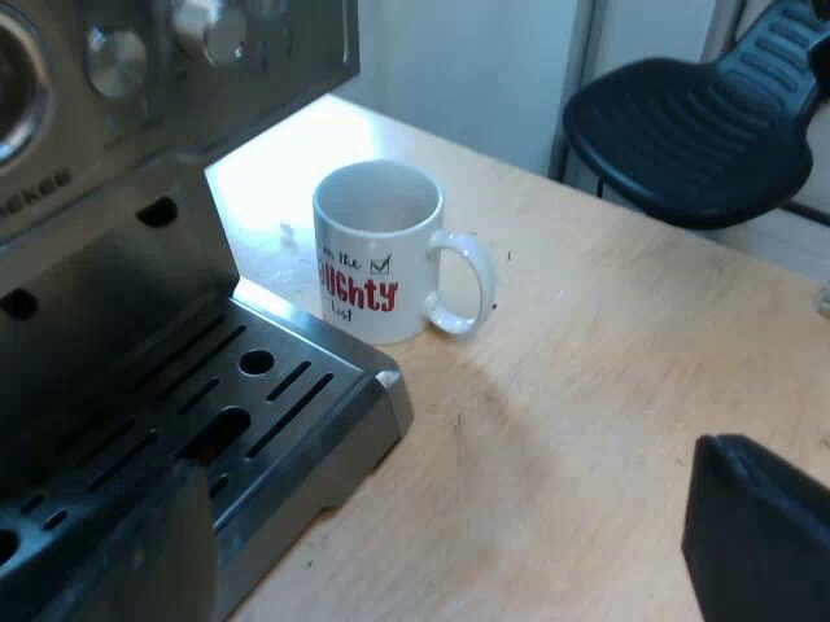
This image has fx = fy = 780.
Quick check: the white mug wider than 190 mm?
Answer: No
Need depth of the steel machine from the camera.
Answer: 401 mm from the camera.
